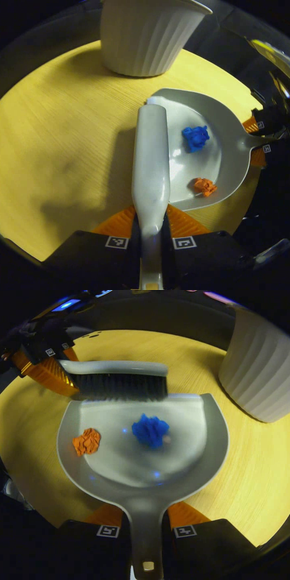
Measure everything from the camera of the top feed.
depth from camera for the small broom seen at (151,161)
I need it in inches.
4.6 in.

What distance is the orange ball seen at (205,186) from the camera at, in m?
0.155 m.

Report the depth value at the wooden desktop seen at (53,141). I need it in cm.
16.1 cm.

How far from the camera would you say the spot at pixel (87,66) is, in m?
0.217 m.

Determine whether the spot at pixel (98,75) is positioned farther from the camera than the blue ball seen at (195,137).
Yep.

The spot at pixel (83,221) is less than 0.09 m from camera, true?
Nope.

